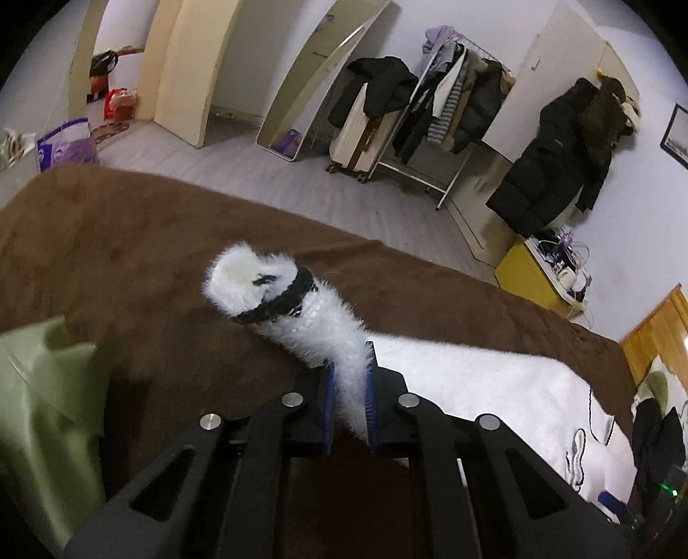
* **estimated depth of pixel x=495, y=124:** 39 in
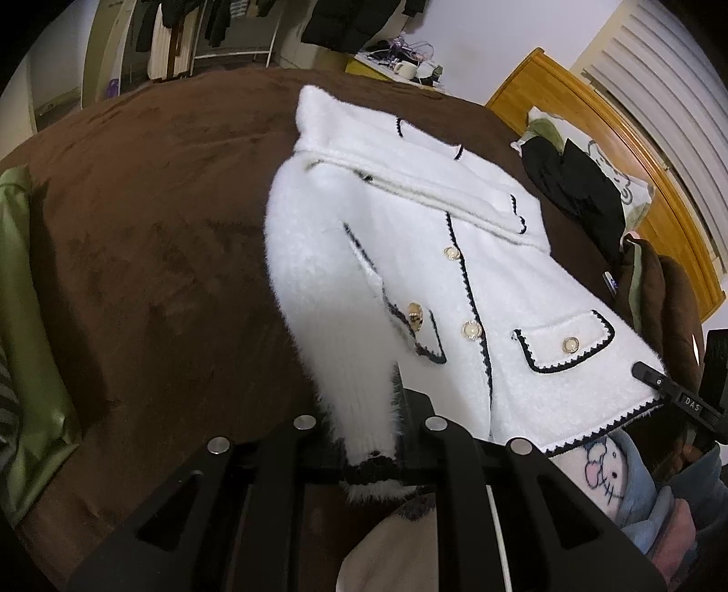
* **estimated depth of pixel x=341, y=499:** 6 in
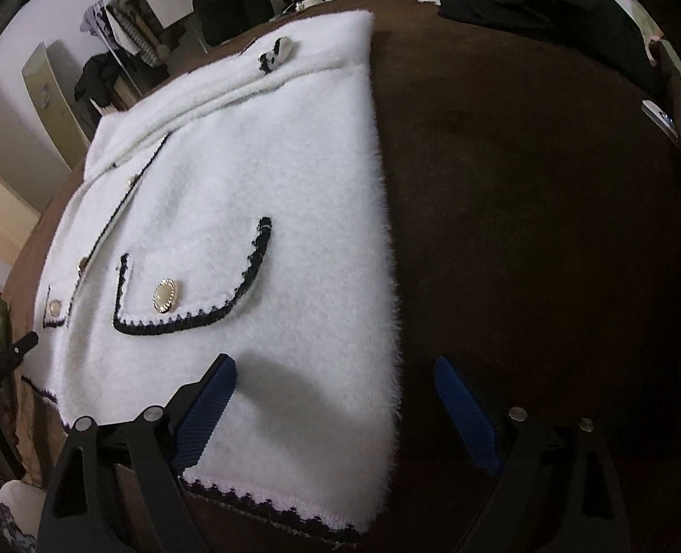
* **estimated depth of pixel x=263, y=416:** 4 in
